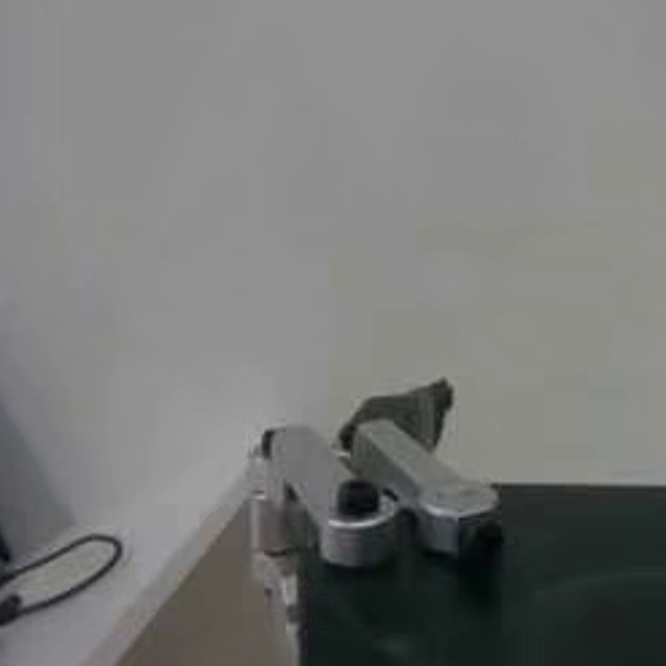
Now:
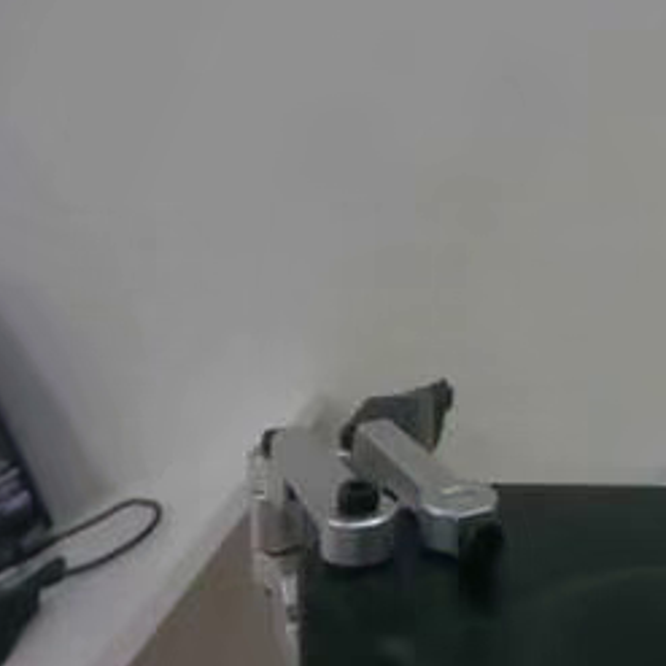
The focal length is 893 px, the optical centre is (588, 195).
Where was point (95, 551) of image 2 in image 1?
[52, 588]
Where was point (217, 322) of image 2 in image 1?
[185, 353]
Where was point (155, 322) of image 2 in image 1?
[122, 352]
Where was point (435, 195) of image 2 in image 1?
[408, 228]
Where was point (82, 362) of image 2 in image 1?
[47, 392]
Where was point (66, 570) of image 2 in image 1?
[21, 608]
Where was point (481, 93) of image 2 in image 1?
[455, 127]
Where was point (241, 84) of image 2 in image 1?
[215, 115]
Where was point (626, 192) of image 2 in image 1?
[599, 228]
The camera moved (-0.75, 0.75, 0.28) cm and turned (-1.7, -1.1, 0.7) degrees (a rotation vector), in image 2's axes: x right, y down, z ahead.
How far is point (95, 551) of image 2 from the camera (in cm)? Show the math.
Match in image 1: (52, 588)
Lens distortion: too large to triangulate
Estimated depth ≈ 61.5 cm
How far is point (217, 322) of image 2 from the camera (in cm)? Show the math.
Match in image 1: (185, 353)
Lens distortion: small
With the camera's turn undone = (185, 353) rotated by (1.7, 1.1, -0.7) degrees = (209, 329)
Parallax in x = 209 − 217 = -8 px, too small to triangulate
Estimated depth ≈ 77.4 cm
